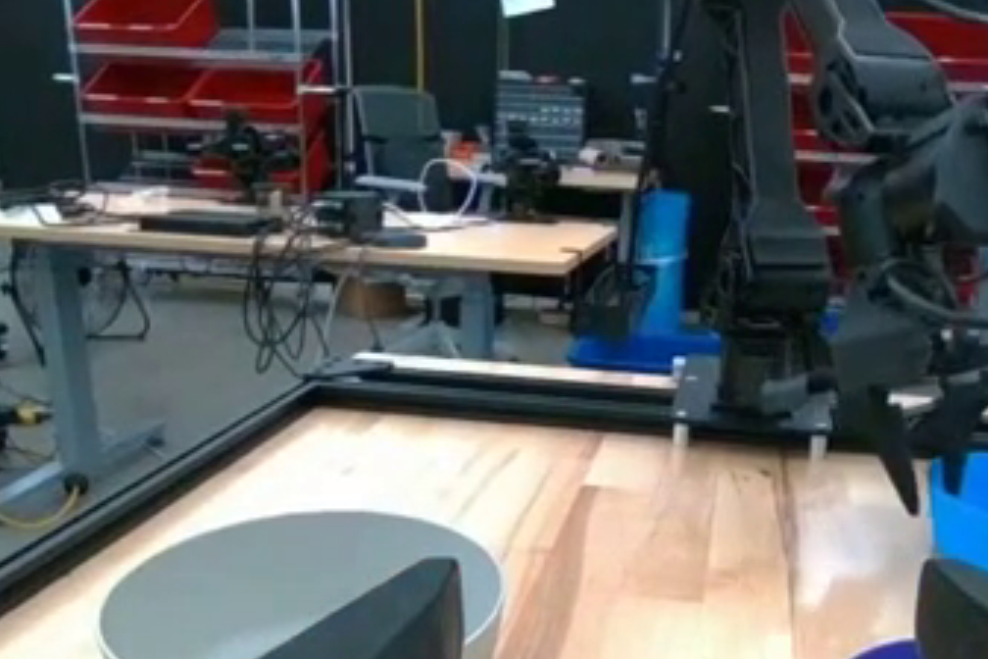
(1) Suppose a robot must pull the grey outer bowl at pixel (233, 592), not push it, so it ends up further off-centre in the image. Which side of the grey outer bowl at pixel (233, 592) should the gripper hold, right or left?
Solution: left
(2) Which side of centre, right or left, is the only one the part of the grey outer bowl at pixel (233, 592) is absent from?
Solution: right
